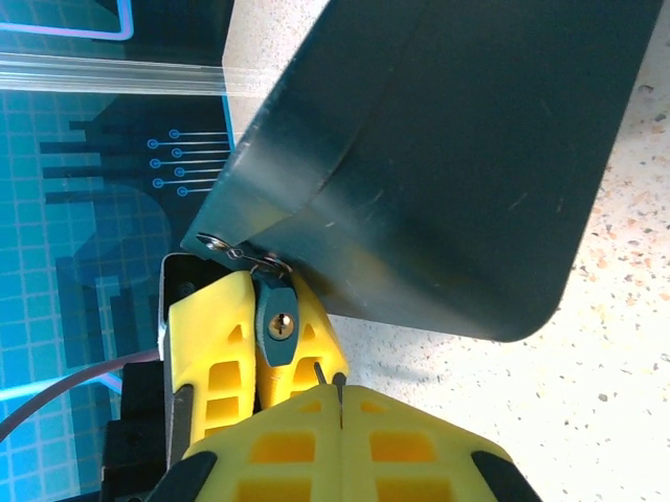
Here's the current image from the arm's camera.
Q: Taking depth into account, what's the distance between the dark box at pixel (450, 157) and the counter at pixel (618, 304)?
[a] 7 inches
[b] 4 inches
A: b
Q: Could you figure out which of the counter at pixel (618, 304) and the surface at (496, 396) is farther away?
[a] the counter at pixel (618, 304)
[b] the surface at (496, 396)
A: b
Q: Distance from camera to the surface at (60, 147) minus distance to the dark box at pixel (450, 157): what is it?
[a] 11 inches
[b] 24 inches
A: b
Q: Judging from the image, how far is the surface at (397, 176) from the small teal padlock at pixel (276, 326)?
[a] 2 inches
[b] 5 inches
[c] 3 inches
[d] 7 inches
A: c
Q: is the small teal padlock at pixel (276, 326) behind the surface at (45, 74) depth-wise
[a] No
[b] Yes
A: a
Q: What's the depth of the surface at (397, 176) in this frame?
[a] 1 inch
[b] 2 inches
[c] 3 inches
[d] 5 inches
A: c
Q: The surface at (60, 147) is how far from the surface at (496, 396)?
[a] 19 inches
[b] 30 inches
[c] 46 inches
[d] 70 inches
A: b
